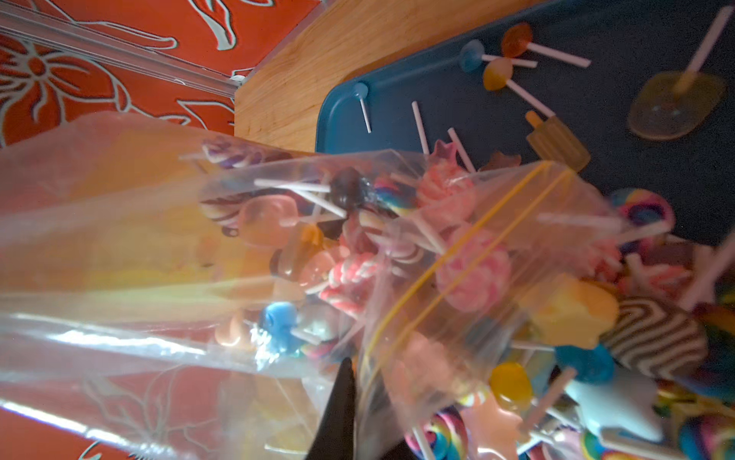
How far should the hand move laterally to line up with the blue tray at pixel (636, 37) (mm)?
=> right by 113
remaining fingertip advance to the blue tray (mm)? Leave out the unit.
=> 65
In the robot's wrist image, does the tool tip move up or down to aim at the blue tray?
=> up
